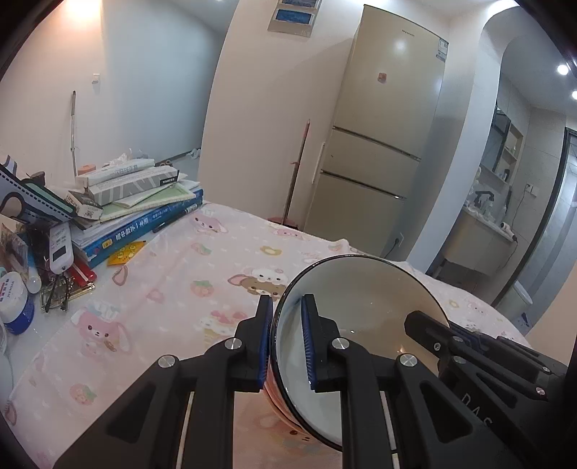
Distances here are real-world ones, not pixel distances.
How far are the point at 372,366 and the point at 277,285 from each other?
0.241 metres

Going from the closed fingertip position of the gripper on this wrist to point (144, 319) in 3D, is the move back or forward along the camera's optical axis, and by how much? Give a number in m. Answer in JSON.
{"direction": "forward", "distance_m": 0.062}

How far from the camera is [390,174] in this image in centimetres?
106.1

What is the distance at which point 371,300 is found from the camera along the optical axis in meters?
0.139

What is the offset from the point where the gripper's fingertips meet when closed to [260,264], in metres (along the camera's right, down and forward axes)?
(-0.041, -0.003, 0.200)

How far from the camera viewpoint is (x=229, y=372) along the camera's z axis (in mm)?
65

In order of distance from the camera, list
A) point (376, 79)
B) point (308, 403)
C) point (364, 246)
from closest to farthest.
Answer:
point (308, 403), point (376, 79), point (364, 246)

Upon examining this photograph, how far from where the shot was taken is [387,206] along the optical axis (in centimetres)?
115.2

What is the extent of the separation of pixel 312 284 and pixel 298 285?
0.013 m

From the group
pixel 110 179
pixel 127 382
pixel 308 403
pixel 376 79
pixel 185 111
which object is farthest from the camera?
pixel 185 111

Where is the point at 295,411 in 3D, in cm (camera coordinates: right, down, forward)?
(0.3, 6.6, 6.9)

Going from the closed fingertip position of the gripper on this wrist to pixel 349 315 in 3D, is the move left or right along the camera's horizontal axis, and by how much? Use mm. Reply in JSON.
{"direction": "right", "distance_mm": 41}

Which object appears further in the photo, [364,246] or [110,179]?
[364,246]

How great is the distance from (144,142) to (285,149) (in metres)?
2.001

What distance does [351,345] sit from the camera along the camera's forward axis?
7.6cm

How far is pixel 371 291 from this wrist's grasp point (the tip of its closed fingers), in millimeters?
57

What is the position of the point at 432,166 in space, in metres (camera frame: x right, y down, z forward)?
(1.004, -0.536, 1.239)

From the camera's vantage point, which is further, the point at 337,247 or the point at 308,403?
the point at 337,247

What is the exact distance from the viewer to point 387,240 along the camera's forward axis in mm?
1259

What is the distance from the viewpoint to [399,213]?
1.161 m

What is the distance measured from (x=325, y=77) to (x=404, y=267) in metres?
1.442

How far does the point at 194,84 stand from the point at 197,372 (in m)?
3.815

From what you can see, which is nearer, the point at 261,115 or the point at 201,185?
the point at 261,115

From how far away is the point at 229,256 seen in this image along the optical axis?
327mm

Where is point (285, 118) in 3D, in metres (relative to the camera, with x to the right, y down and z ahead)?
(-0.019, -0.885, 1.400)

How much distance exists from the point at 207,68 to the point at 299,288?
4.046m

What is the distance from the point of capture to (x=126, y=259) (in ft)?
0.818
